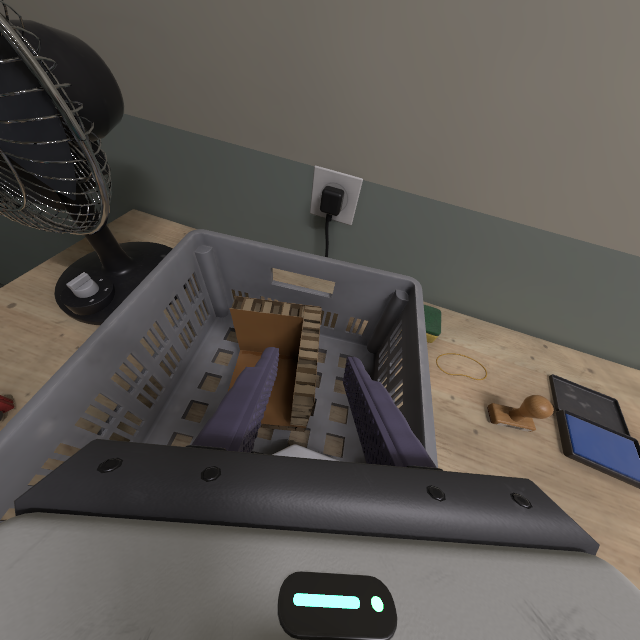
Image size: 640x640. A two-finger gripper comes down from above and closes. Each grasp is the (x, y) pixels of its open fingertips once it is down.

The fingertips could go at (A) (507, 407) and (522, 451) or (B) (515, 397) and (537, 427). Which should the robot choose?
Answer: B

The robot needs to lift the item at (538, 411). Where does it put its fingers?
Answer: [[524, 394], [537, 429]]

